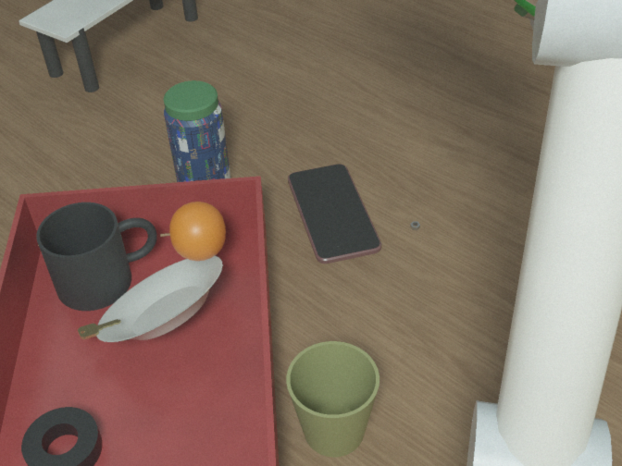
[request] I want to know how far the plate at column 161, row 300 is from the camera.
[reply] 84.4 centimetres.
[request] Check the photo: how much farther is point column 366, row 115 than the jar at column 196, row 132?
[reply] 18.4 centimetres.
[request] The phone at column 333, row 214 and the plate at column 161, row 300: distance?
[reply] 22.5 centimetres.
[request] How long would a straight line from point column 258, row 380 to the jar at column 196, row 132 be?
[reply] 28.8 centimetres.
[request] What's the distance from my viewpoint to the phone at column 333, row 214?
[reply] 94.3 centimetres.
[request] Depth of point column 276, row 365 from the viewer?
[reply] 80.4 centimetres.
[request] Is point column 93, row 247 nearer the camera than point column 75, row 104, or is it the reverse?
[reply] Point column 93, row 247.
